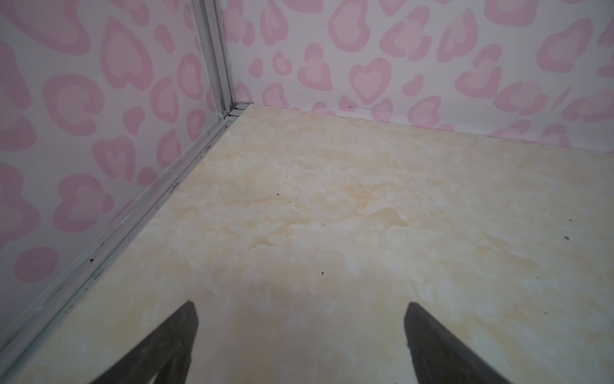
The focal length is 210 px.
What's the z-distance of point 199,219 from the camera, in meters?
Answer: It's 0.244 meters away.
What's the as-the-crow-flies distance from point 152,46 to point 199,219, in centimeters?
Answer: Estimated: 24.8 centimeters.
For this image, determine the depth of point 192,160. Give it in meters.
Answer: About 0.368 meters from the camera.
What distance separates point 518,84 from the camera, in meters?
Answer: Looks like 0.351 meters.
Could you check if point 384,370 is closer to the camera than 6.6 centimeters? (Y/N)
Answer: N.
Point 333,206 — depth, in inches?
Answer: Its depth is about 10.3 inches.
